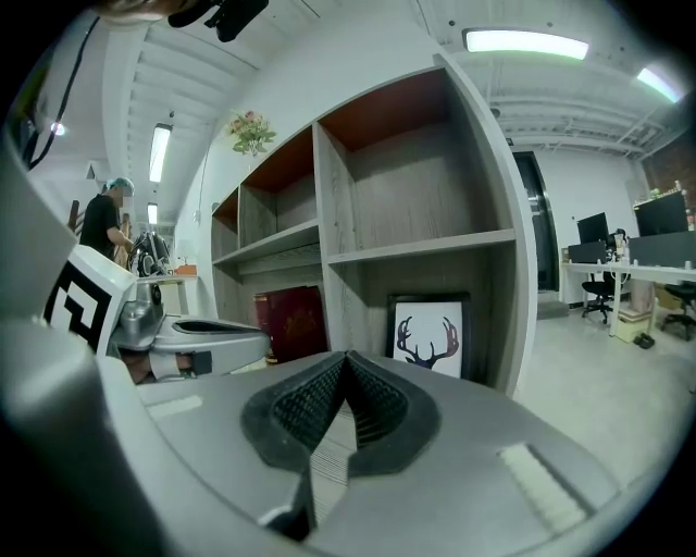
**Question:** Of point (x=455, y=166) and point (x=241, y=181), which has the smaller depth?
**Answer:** point (x=455, y=166)

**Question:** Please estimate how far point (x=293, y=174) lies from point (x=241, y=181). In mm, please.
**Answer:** 160 mm

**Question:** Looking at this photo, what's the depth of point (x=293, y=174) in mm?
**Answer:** 438 mm

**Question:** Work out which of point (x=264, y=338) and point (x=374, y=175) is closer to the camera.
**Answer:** point (x=264, y=338)

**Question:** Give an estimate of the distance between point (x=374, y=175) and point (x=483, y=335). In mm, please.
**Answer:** 390 mm

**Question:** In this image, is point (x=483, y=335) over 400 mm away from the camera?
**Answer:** no

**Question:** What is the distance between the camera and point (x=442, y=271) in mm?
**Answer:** 279 mm

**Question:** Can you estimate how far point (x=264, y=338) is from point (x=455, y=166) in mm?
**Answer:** 395 mm

